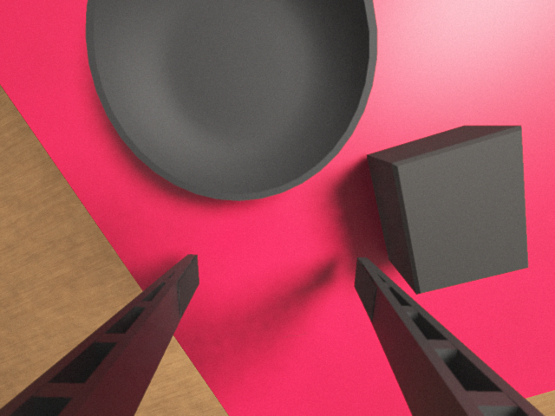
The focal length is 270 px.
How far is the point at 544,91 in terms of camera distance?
12.1 cm

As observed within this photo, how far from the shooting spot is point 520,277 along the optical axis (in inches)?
5.82

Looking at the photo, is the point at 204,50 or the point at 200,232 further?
the point at 200,232

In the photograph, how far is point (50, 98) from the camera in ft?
0.413

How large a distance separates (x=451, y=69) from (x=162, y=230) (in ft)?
0.520

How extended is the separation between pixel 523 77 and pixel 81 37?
0.196 metres

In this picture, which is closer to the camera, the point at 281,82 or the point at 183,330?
the point at 281,82

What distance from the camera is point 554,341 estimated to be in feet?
0.524

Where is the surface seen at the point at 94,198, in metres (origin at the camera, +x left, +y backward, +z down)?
(0.095, -0.140, -0.005)

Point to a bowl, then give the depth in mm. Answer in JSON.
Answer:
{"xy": [233, 87], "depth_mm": 119}

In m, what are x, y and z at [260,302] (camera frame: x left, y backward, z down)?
(0.010, -0.156, 0.055)

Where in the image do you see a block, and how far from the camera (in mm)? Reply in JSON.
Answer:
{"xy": [453, 205], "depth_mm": 102}

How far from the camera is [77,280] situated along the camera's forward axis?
1179 mm

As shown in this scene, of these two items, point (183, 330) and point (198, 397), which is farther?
point (198, 397)

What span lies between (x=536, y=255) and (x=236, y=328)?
171 mm

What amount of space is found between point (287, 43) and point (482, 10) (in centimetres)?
8.2

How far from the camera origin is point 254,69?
0.383ft

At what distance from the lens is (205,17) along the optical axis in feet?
0.366

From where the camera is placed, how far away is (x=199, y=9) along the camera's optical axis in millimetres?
111
